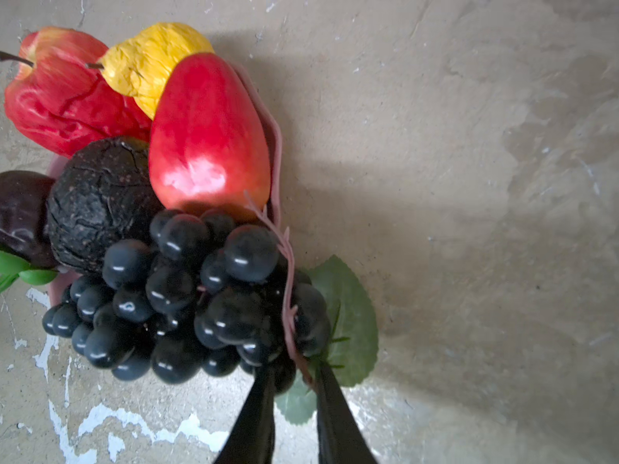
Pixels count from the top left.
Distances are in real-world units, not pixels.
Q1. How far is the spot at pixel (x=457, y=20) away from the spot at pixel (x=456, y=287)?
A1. Just about 141 mm.

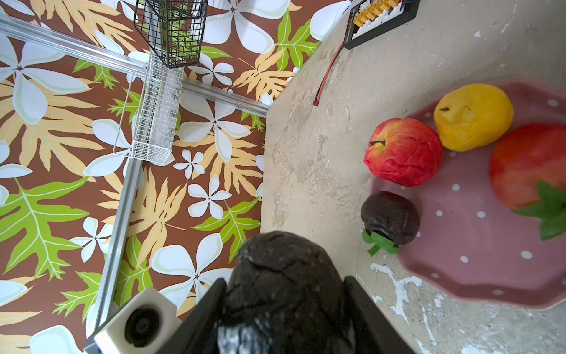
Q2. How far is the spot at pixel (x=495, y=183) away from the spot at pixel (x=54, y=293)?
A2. Just about 843 mm.

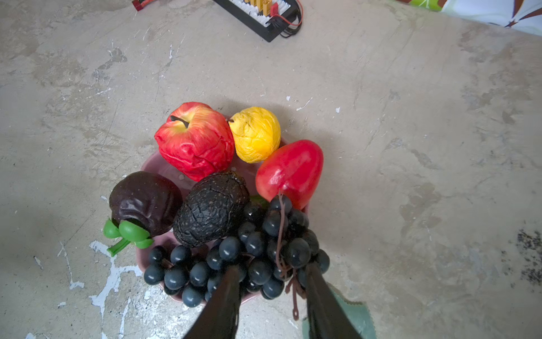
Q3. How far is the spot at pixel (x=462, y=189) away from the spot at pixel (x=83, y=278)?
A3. Just about 457 mm.

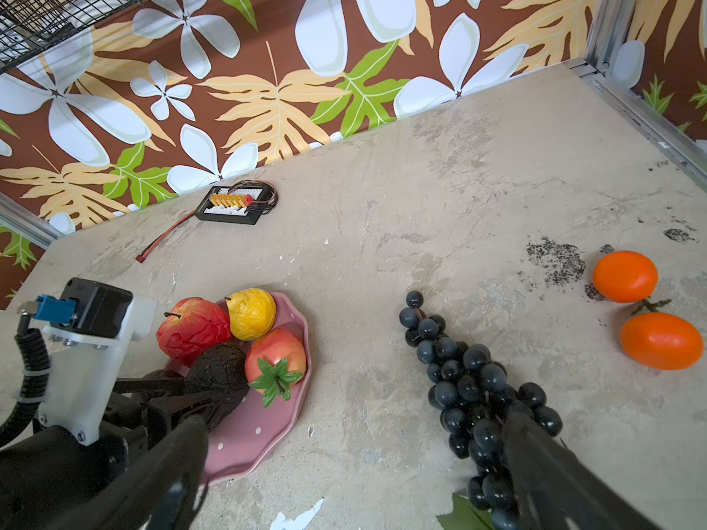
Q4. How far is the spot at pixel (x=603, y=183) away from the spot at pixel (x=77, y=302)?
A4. Just about 500 mm.

